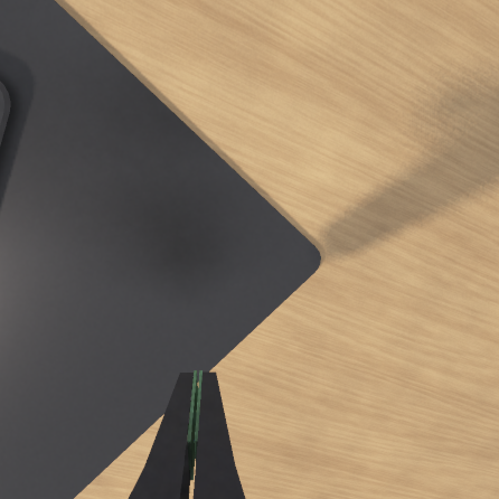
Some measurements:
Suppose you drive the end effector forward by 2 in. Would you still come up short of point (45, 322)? no
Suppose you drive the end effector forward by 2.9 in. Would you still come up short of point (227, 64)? no
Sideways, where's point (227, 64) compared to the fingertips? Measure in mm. 11 mm right
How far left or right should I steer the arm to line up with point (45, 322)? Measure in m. 0.072 m left
